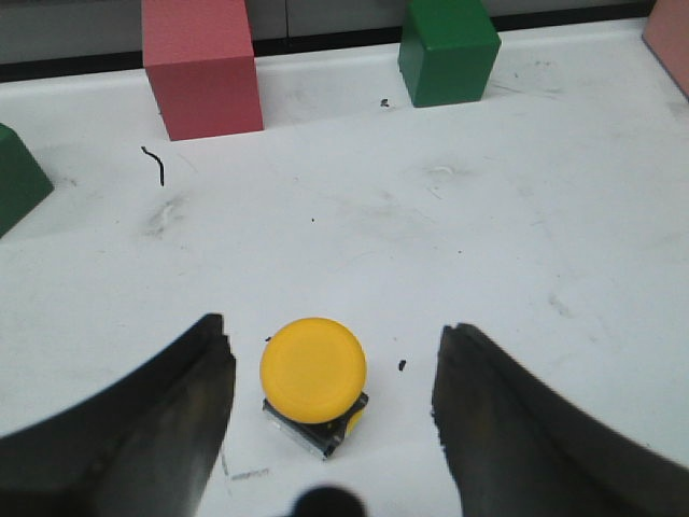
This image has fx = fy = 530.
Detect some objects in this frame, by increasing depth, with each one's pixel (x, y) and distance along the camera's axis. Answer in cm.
- red block: [199, 61], 28.9 cm
- green block: [24, 184], 29.1 cm
- green block: [449, 49], 32.3 cm

